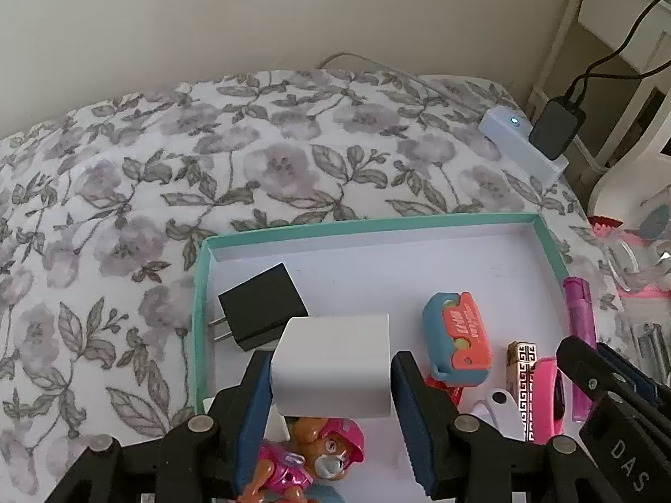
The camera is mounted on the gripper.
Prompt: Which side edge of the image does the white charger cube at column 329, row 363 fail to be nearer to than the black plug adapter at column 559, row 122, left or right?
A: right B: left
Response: A

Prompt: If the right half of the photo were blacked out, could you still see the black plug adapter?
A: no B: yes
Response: A

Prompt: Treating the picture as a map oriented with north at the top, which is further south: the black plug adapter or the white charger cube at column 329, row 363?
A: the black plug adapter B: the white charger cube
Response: B

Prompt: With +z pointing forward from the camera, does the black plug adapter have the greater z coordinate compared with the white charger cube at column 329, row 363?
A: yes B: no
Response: A

